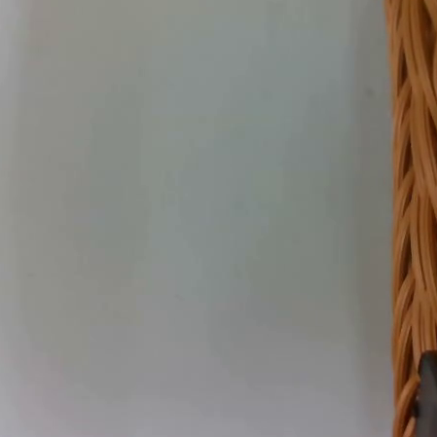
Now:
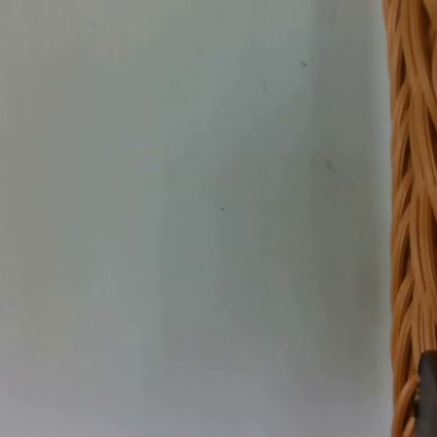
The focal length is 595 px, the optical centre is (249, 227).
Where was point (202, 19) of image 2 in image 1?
[256, 58]
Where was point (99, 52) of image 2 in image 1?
[163, 102]
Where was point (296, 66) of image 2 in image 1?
[351, 90]
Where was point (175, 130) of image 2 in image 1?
[238, 168]
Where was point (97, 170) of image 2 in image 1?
[170, 214]
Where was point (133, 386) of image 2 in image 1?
[218, 415]
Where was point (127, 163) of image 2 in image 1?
[197, 205]
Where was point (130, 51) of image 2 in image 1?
[191, 97]
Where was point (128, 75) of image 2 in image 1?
[191, 121]
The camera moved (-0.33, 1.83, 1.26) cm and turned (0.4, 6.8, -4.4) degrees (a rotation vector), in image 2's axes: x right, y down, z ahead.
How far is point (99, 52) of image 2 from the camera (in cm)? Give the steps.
In image 1: (163, 102)
Lens distortion: small
Corrected for the turn = (163, 102) rotated by (-0.4, -6.8, 4.4) degrees = (100, 94)
Disparity in y = 94 − 52 = 42 px
Pixels from centre = 94 − 227 = -133 px
Depth = (focal length × move down − pixels from centre × move ahead) / disparity = (595 × 1.83 − (-133) × 1.26) / 42 = (1088.85 − (-167.58)) / 42 = 1256.43 / 42 = 29.9 cm
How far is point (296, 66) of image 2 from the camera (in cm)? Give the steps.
In image 1: (351, 90)
Lens distortion: small
Corrected for the turn = (351, 90) rotated by (-0.4, -6.8, 4.4) degrees = (289, 102)
Disparity in y = 102 − 66 = 36 px
Pixels from centre = 102 − 227 = -125 px
Depth = (focal length × move down − pixels from centre × move ahead) / disparity = (595 × 1.83 − (-125) × 1.26) / 36 = (1088.85 − (-157.5)) / 36 = 1246.35 / 36 = 34.6 cm
